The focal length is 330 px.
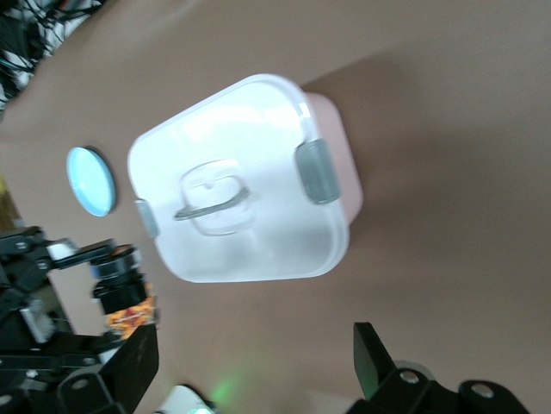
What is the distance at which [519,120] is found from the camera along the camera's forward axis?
361mm

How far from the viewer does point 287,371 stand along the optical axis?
0.697 meters

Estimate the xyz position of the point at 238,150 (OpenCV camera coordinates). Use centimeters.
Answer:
(-4.6, -6.7, 38.9)

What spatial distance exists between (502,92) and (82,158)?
0.886 meters

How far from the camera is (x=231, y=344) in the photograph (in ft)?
2.540

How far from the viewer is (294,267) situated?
40.1cm

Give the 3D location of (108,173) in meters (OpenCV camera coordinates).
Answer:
(-0.414, -0.085, 0.813)

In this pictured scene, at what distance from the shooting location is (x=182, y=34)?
1.873 ft

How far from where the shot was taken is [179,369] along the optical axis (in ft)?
3.115

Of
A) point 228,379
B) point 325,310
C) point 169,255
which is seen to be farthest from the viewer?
point 228,379

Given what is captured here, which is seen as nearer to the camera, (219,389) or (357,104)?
(357,104)

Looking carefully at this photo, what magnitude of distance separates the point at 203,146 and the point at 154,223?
0.178 m

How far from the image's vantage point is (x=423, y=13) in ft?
1.238

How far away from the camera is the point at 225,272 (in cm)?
47.3

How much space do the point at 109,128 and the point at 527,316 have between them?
852 mm

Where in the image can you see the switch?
(131, 320)

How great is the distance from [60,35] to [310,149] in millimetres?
763

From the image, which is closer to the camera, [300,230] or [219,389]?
[300,230]
